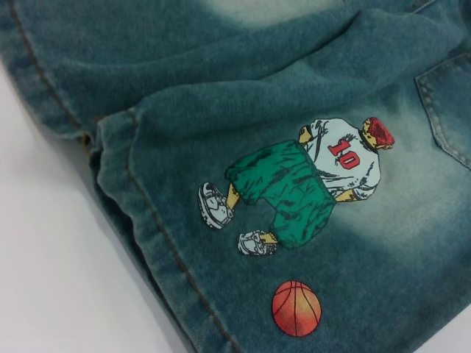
Grasp planning: width of the printed basketball seen at [296, 309]? In cm, please.

2.6

